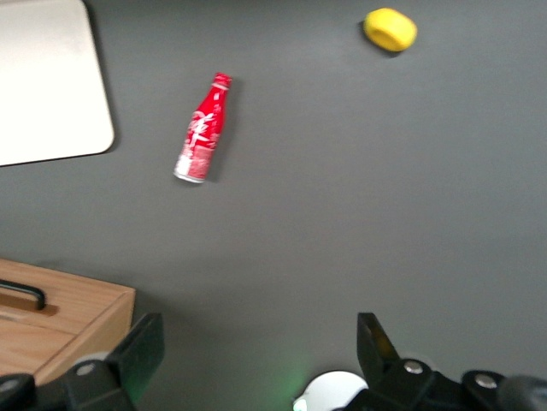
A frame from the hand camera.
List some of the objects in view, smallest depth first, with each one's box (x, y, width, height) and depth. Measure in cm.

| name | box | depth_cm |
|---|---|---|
| yellow object | [363, 8, 54, 43] | 52.2 |
| wooden drawer box | [0, 259, 135, 125] | 53.4 |
| red bottle | [174, 73, 58, 110] | 54.8 |
| silver laptop | [0, 0, 114, 165] | 58.5 |

